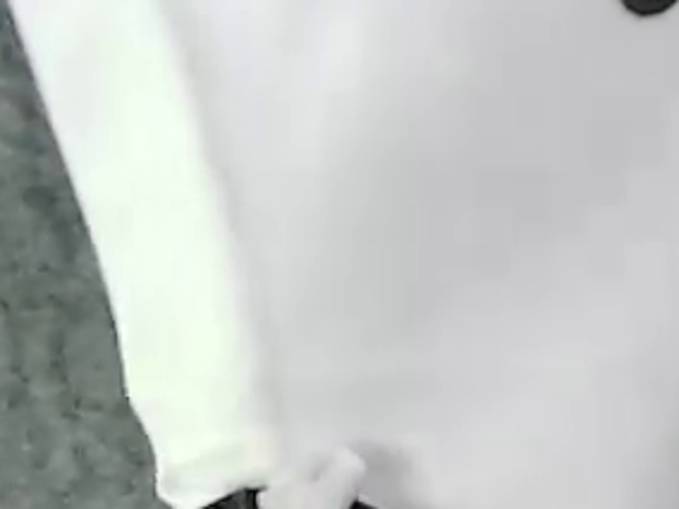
* **distance from camera to point (577,209):** 12.8 cm.
* **depth reading for point (261,139):** 12.6 cm.
* **depth of point (323,440):** 13.3 cm.
* **point-to-point distance point (323,440)–point (469,326):** 2.3 cm.
* **d(point (127,381), point (261,139)):** 3.7 cm.
